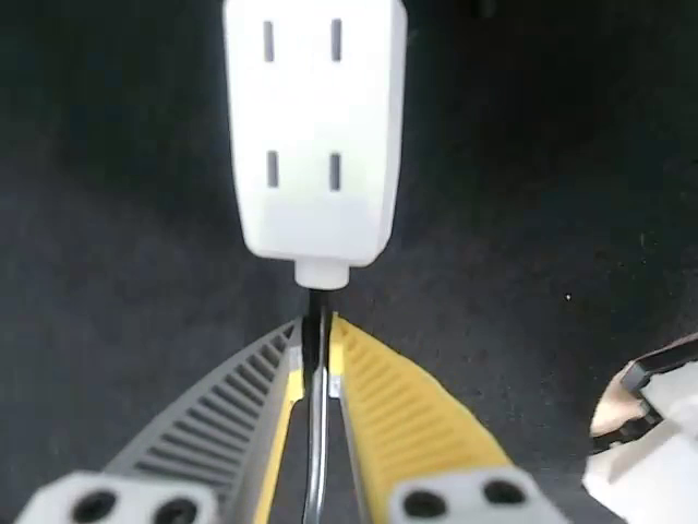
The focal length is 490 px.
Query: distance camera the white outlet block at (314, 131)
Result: 3.5 in
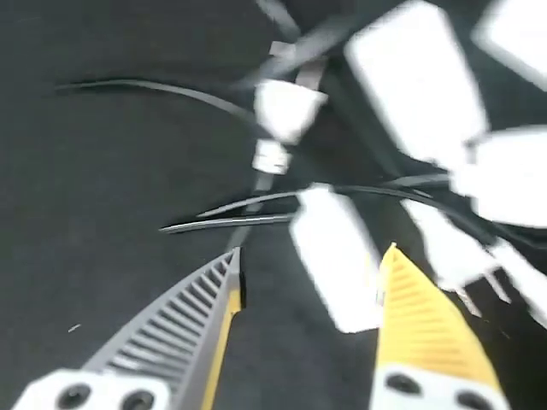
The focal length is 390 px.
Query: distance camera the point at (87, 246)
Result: 7.9 in
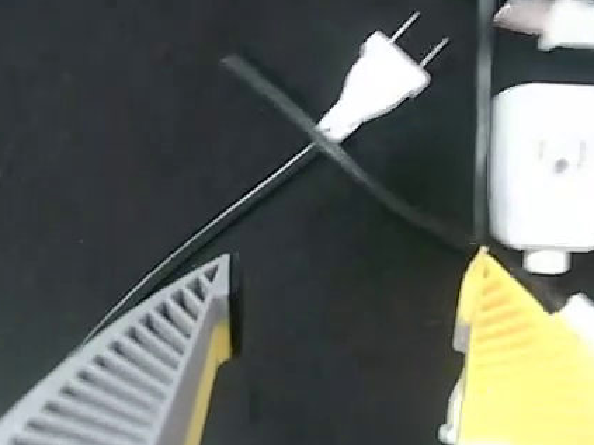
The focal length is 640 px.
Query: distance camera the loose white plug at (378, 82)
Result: 8.0 in
